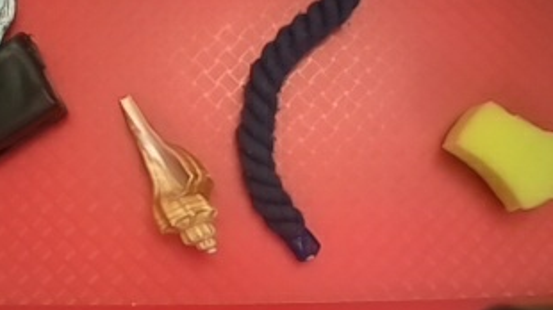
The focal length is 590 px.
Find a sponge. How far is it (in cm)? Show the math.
Position in the image: (514, 152)
Endpoints: (494, 195), (525, 119)
Apparent size = sqrt((525 - 494)^2 + (195 - 119)^2) = 82 px
Actual size ≈ 3.8 cm
Depth = focal length * actual size / apparent size = 590 * 3.8 / 82 = 27.3 cm
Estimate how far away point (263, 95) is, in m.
0.286
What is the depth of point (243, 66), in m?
0.298
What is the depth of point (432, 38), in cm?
30.1
